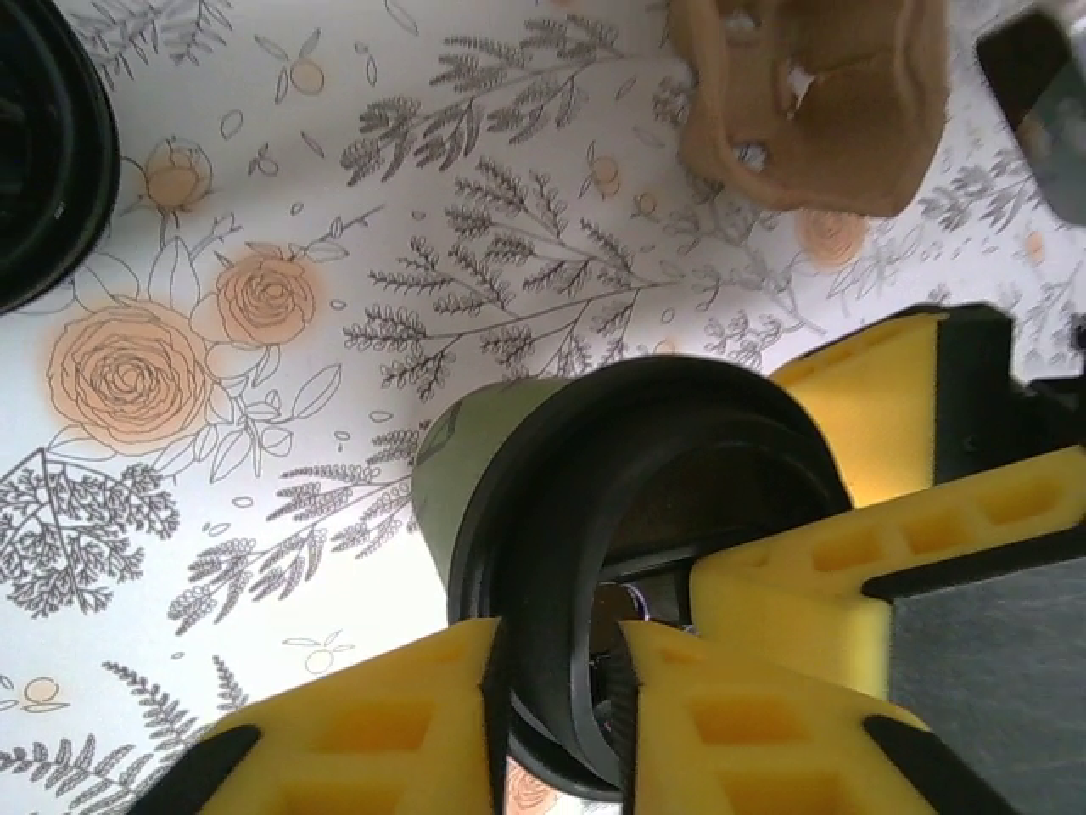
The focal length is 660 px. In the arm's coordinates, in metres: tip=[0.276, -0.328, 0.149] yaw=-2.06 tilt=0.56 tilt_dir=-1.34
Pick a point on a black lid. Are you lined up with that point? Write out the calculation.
Black lid: at (560, 510)
Going straight down, the gripper lands at: (492, 585)
Error right in the image ≈ 0.011 m
Error up in the image ≈ 0.014 m
Image right, in the arm's axes = (cos(yaw), sin(yaw)) = (cos(-2.06), sin(-2.06)) = (-0.470, -0.883)
Image up, in the arm's axes = (-sin(yaw), cos(yaw)) = (0.883, -0.470)
Move = error right × image right + error up × image up = 0.011 × (-0.470, -0.883) + 0.014 × (0.883, -0.470) = (0.007, -0.016) m
Target = tip + move = (0.276, -0.328) + (0.007, -0.016) = (0.283, -0.344) m
Distance to move = √(0.007² + (-0.016)²) = 0.017 m
Lined up (within 0.02 m)? 0.017 < 0.02, so yes
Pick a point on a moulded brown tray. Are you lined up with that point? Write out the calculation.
Moulded brown tray: at (815, 102)
Going straight down, the gripper lands at: (492, 585)
Error right in the image ≈ 0.166 m
Error up in the image ≈ 0.135 m
Image right, in the arm's axes = (cos(yaw), sin(yaw)) = (cos(-2.06), sin(-2.06)) = (-0.470, -0.883)
Image up, in the arm's axes = (-sin(yaw), cos(yaw)) = (0.883, -0.470)
Move = error right × image right + error up × image up = 0.166 × (-0.470, -0.883) + 0.135 × (0.883, -0.470) = (0.041, -0.210) m
Target = tip + move = (0.276, -0.328) + (0.041, -0.210) = (0.317, -0.538) m
Distance to move = √(0.041² + (-0.210)²) = 0.214 m
Lined up (within 0.02 m)? 0.214 ≥ 0.02, so no
